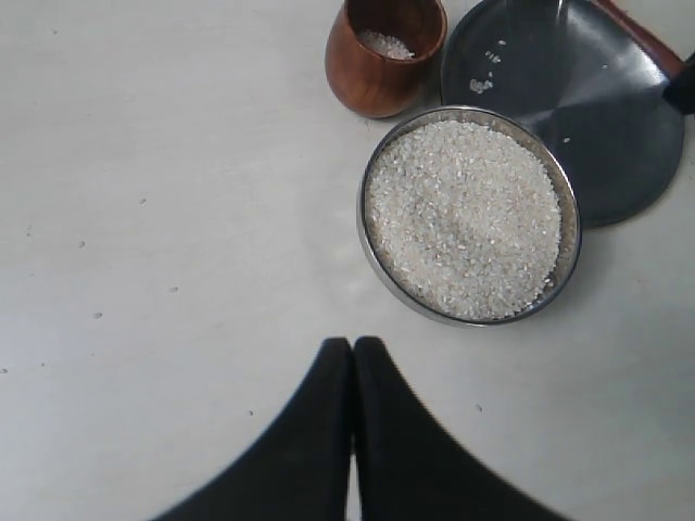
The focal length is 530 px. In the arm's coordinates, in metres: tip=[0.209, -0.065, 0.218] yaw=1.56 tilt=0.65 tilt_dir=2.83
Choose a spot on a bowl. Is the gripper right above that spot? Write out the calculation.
Bowl: pixel (375, 261)
Going straight down, the gripper lands at: (269, 376)
Offset right in the image ≈ 0.051 m
Offset up in the image ≈ 0.063 m
Image right, in the arm's axes = (cos(yaw), sin(yaw)) = (cos(1.56), sin(1.56)) = (0.011, 1.000)
Image up, in the arm's axes = (-sin(yaw), cos(yaw)) = (-1.000, 0.011)
Move = offset right · image right + offset up · image up = 0.051 · (0.011, 1.000) + 0.063 · (-1.000, 0.011) = (-0.062, 0.052) m
New position = tip + move = (0.209, -0.065) + (-0.062, 0.052) = (0.147, -0.013) m
Distance to move = √((-0.062)² + 0.052²) = 0.081 m
Lined up (within 0.02 m)? 0.081 ≥ 0.02, so no
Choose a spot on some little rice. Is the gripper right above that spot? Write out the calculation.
Little rice: pixel (386, 42)
Going straight down, the gripper lands at: (269, 376)
Offset right in the image ≈ 0.074 m
Offset up in the image ≈ 0.231 m
Image right, in the arm's axes = (cos(yaw), sin(yaw)) = (cos(1.56), sin(1.56)) = (0.011, 1.000)
Image up, in the arm's axes = (-sin(yaw), cos(yaw)) = (-1.000, 0.011)
Move = offset right · image right + offset up · image up = 0.074 · (0.011, 1.000) + 0.231 · (-1.000, 0.011) = (-0.230, 0.077) m
New position = tip + move = (0.209, -0.065) + (-0.230, 0.077) = (-0.021, 0.012) m
Distance to move = √((-0.230)² + 0.077²) = 0.243 m
Lined up (within 0.02 m)? 0.243 ≥ 0.02, so no
